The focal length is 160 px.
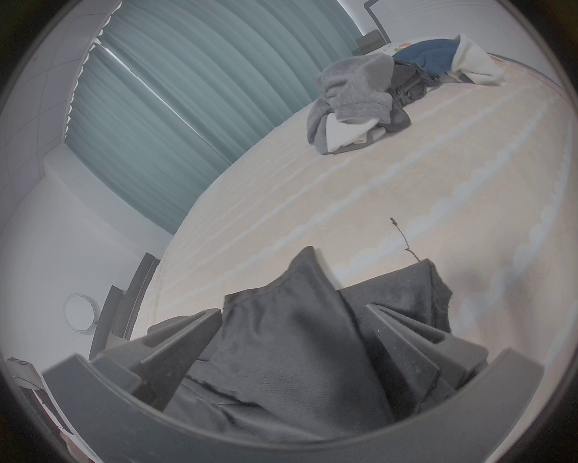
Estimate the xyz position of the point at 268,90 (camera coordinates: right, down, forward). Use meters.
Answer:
(-0.170, -1.163, 1.017)

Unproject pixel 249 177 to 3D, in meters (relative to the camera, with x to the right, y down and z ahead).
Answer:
(-0.142, -0.194, 0.538)

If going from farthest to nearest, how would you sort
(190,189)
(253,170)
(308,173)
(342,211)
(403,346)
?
(190,189) > (253,170) > (308,173) > (342,211) > (403,346)

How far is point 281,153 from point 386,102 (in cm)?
35.6

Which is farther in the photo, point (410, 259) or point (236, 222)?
point (236, 222)

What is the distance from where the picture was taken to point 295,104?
43.60 inches

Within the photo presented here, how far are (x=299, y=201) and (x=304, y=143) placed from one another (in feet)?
0.850

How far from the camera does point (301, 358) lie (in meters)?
0.101

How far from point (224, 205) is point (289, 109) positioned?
1.159 metres

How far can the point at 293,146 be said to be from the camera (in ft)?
1.436

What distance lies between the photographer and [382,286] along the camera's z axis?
0.097 m

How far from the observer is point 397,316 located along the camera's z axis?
6.4 centimetres

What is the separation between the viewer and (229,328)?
166 millimetres

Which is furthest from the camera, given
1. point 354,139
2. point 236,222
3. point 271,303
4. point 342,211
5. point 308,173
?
point 236,222

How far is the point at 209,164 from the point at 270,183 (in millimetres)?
1462

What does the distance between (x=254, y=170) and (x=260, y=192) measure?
22.9cm

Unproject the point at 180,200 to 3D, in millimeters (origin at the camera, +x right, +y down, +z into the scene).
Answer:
(-1398, -401, 1745)

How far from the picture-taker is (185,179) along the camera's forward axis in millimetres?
1544

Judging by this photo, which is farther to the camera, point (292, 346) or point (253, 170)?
point (253, 170)

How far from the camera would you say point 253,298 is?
6.73 inches

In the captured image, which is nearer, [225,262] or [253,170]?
[225,262]

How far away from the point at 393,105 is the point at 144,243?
277.2 centimetres

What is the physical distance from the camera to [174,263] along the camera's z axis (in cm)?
56.5
